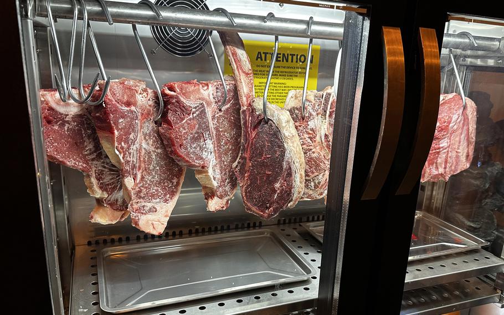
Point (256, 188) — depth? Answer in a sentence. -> I'd say 848 millimetres.
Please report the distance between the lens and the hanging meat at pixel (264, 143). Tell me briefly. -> Approximately 836 millimetres.
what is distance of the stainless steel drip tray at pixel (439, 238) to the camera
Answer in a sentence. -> That's 972 millimetres.
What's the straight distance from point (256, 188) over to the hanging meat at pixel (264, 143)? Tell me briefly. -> Estimated: 79 millimetres.
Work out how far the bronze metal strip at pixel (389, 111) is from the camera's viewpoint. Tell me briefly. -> Estimated at 672 millimetres.
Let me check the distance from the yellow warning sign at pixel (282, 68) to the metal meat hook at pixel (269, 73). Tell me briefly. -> Roughly 31 millimetres in a straight line.
